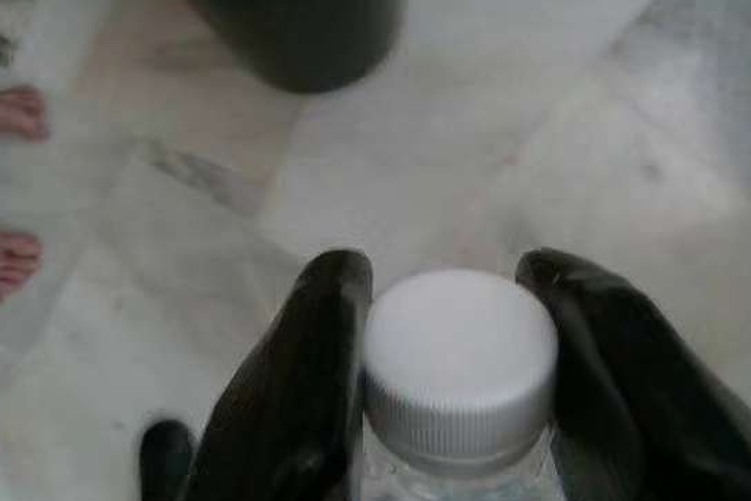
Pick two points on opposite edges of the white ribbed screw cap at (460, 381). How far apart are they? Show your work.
Physical span: about 3.0 cm
Opposite edges: (460, 269), (460, 478)
Span in the image = 478 - 269 = 209 px
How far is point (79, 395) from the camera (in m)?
0.703
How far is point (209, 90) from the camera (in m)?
0.772
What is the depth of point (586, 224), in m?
0.664
